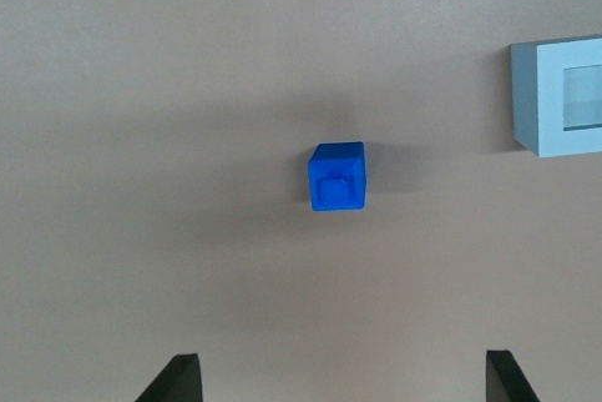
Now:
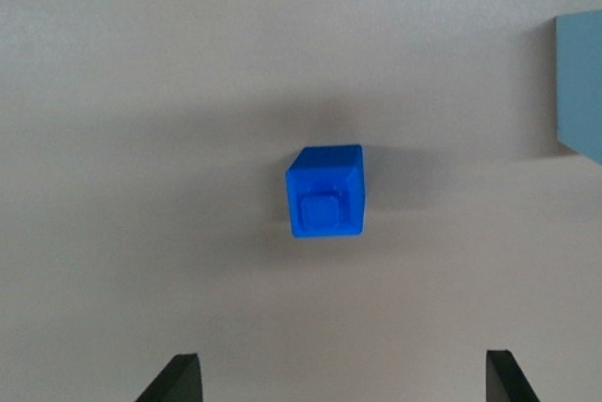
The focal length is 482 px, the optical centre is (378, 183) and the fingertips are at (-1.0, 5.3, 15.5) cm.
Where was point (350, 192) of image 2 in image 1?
[355, 177]
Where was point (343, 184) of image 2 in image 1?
[350, 171]
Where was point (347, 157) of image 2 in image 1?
[352, 151]
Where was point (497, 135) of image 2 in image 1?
[468, 134]
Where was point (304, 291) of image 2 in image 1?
[318, 255]
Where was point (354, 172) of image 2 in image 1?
[358, 162]
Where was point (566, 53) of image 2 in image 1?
[517, 72]
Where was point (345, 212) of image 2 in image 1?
[352, 192]
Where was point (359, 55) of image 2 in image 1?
[361, 73]
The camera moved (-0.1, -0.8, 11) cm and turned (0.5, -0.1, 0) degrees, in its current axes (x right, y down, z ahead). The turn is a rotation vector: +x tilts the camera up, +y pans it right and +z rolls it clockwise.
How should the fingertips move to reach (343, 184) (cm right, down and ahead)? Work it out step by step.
Match in image 1: (350, 171)
Lens distortion: small
Corrected for the turn = (350, 171) rotated by (-0.5, 0.1, 0) degrees = (351, 175)
Parallax in y = 175 - 184 = -9 px, too small to triangulate
Estimated depth ≈ 29.8 cm
Right of the camera = (x - centre x) * depth / focal length = (343 - 378) * 29.8 / 482 = -2.2 cm
Down from the camera = (y - centre y) * depth / focal length = (184 - 183) * 29.8 / 482 = 0.1 cm
From the fingertips = (right, down, depth) - fingertips = (-2.2, 0.1, 29.8) - (-1.0, 5.3, 15.5) = (-1.2, -5.2, 14.3) cm
Is that point where the fingertips would close? no
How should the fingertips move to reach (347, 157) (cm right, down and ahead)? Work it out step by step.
Match in image 1: (352, 151)
Lens distortion: small
Corrected for the turn = (352, 151) rotated by (-0.5, 0.1, 0) degrees = (353, 155)
Parallax in x = 353 - 347 = 6 px, too small to triangulate
Estimated depth ≈ 32.5 cm
Right of the camera = (x - centre x) * depth / focal length = (347 - 378) * 32.5 / 482 = -2.1 cm
Down from the camera = (y - centre y) * depth / focal length = (157 - 183) * 32.5 / 482 = -1.8 cm
From the fingertips = (right, down, depth) - fingertips = (-2.1, -1.8, 32.5) - (-1.0, 5.3, 15.5) = (-1.1, -7.1, 17.0) cm
Is that point where the fingertips would close? no
